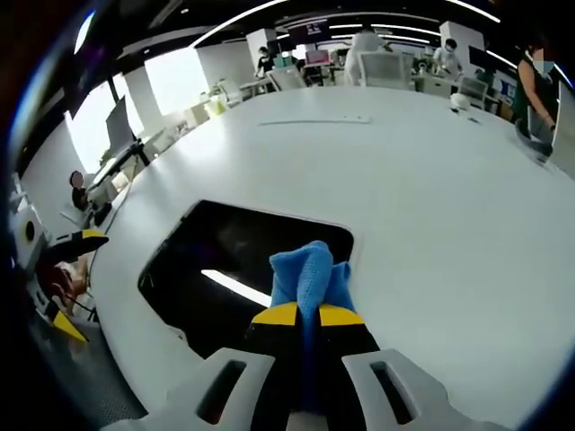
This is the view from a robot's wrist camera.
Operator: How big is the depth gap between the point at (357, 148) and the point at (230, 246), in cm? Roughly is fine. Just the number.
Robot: 9
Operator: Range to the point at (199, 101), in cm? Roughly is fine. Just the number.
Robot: 344
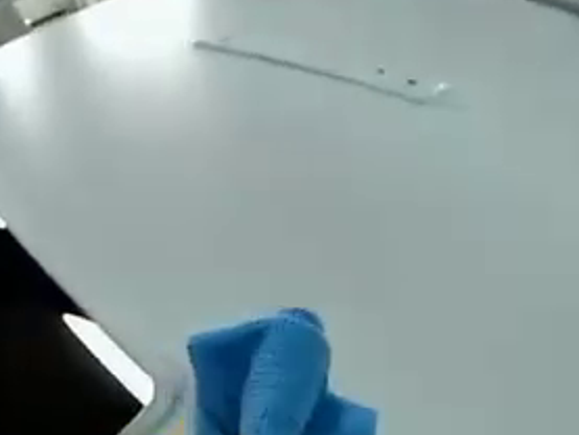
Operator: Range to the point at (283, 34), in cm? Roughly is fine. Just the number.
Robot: 50
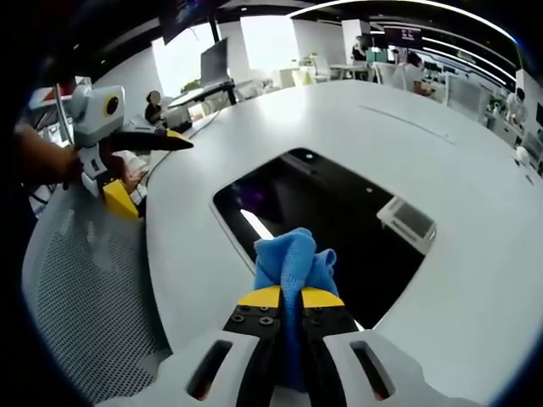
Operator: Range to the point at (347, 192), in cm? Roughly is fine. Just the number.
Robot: 19
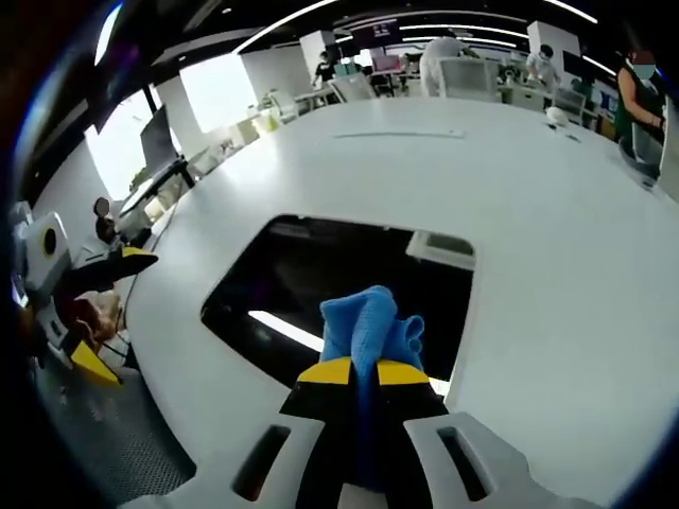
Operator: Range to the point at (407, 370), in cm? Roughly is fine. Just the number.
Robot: 9
